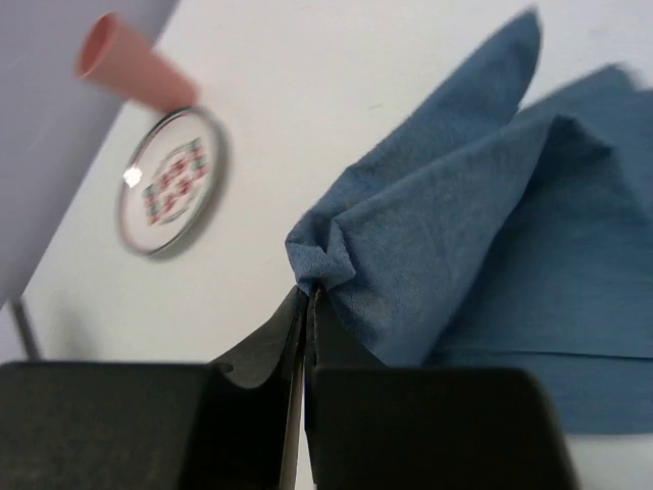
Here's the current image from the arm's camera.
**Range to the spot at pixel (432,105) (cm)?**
20.8 centimeters

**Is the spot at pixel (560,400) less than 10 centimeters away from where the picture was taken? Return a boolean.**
false

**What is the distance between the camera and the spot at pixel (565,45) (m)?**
0.284 meters

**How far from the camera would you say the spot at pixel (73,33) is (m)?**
0.646 meters

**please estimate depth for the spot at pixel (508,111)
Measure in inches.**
7.6 inches

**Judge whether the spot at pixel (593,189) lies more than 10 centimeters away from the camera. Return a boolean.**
true

